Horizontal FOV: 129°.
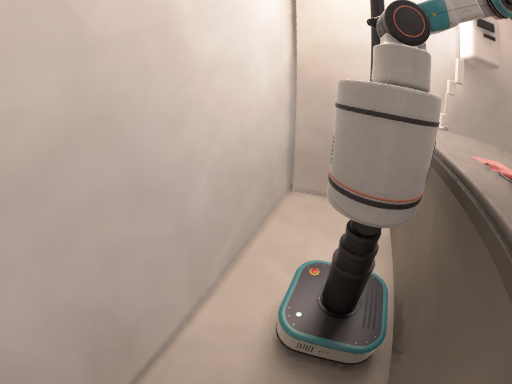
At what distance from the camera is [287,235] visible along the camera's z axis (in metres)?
1.59

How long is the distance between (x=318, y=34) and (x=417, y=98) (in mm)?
1576

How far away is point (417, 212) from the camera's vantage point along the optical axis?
0.94m

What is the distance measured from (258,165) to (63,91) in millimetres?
1199

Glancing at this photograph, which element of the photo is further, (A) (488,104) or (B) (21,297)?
(A) (488,104)

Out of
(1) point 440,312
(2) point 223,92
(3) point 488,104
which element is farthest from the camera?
(3) point 488,104

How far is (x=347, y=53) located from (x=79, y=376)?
7.859ft

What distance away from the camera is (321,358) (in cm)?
72.2

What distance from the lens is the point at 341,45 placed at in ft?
4.78

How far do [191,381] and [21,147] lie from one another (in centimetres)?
98.7

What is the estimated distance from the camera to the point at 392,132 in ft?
1.34

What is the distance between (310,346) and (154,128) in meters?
0.95

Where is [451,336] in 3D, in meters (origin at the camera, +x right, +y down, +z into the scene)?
(0.514, 0.380, 0.349)

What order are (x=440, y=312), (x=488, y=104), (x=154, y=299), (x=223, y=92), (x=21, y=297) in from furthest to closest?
(x=488, y=104)
(x=223, y=92)
(x=154, y=299)
(x=440, y=312)
(x=21, y=297)

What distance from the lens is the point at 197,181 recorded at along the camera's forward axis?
2.968 feet

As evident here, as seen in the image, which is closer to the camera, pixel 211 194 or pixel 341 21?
pixel 211 194

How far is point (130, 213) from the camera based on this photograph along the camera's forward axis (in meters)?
0.61

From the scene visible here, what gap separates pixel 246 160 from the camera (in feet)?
4.21

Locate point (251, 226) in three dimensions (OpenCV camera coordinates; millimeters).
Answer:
(-31, 236, 1537)

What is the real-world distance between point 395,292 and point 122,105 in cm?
141.8

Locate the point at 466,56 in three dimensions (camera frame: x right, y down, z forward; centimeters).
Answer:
(146.2, -94.1, 87.8)

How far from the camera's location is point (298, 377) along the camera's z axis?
706 millimetres

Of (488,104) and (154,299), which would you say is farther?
(488,104)
